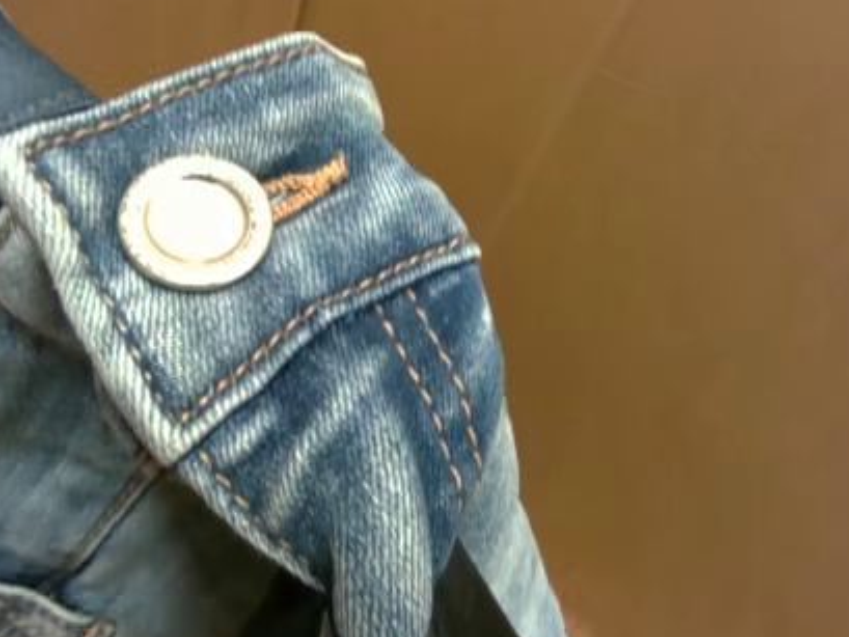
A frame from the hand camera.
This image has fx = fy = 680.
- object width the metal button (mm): 18
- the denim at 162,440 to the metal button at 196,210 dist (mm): 28
